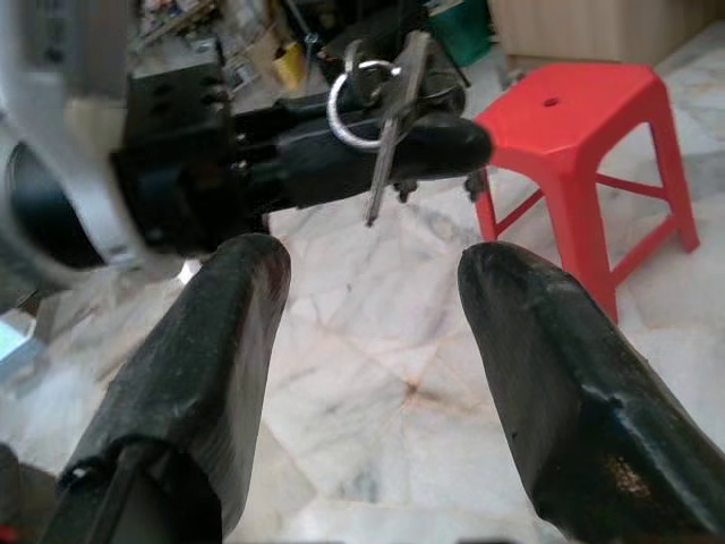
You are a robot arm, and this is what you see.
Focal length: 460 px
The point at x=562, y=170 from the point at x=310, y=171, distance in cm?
69.5
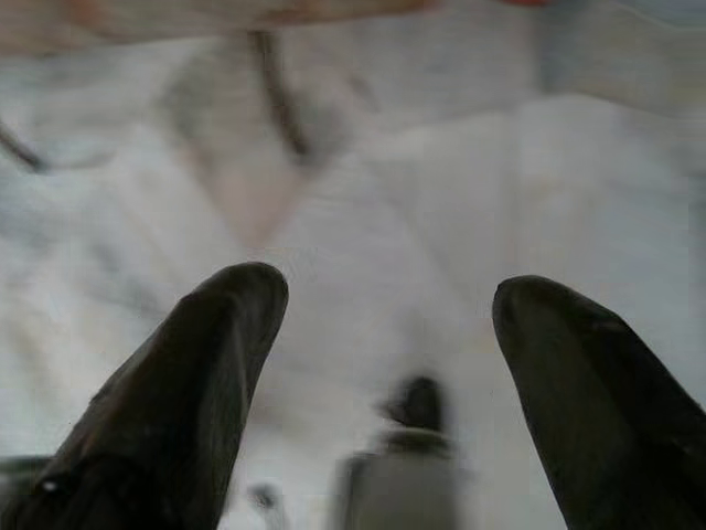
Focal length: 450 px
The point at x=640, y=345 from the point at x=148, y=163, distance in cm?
78.6
